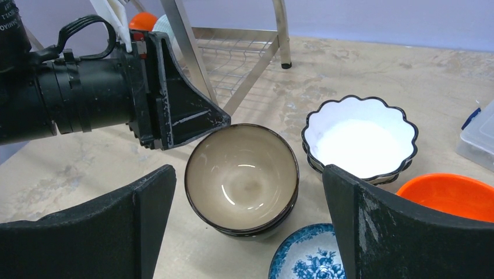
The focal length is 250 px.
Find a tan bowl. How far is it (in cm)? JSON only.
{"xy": [242, 167], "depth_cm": 32.0}
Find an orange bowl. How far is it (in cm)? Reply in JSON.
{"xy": [453, 194], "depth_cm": 25.7}
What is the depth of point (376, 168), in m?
0.331
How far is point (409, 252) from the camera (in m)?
0.069
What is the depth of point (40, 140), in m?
0.579
